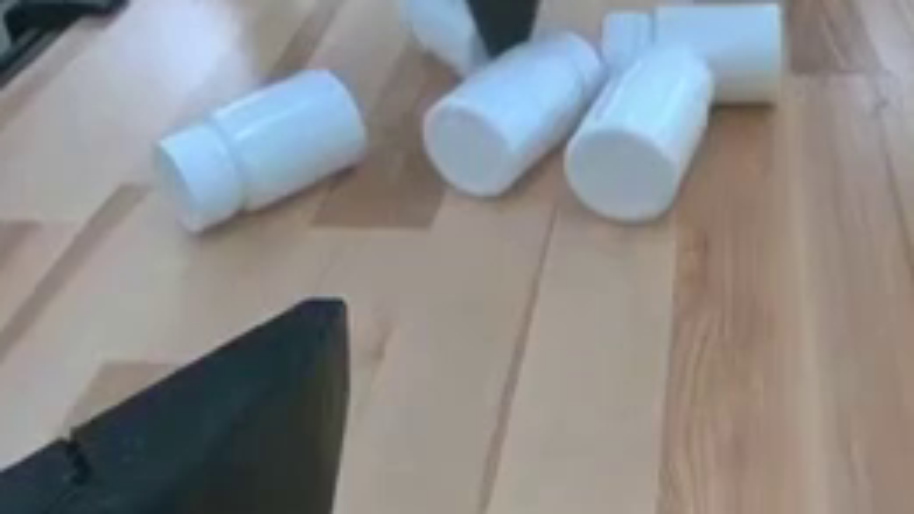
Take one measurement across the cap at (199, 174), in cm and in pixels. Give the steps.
Actual span ≈ 3.4 cm
Edges: (180, 130), (220, 219)
Apparent span = √((220 − 180)² + (219 − 130)²) = 98 px
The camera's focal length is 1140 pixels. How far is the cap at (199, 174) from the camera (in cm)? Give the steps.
Distance from the camera = focal length × actual span / apparent span = 1140 × 3.4 / 98 = 39.6 cm
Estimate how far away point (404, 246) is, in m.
0.397
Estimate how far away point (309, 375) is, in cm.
9.2
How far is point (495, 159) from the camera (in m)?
0.402
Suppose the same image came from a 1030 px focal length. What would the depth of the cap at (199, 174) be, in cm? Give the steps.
Distance from the camera = focal length × actual span / apparent span = 1030 × 3.4 / 98 = 35.7 cm
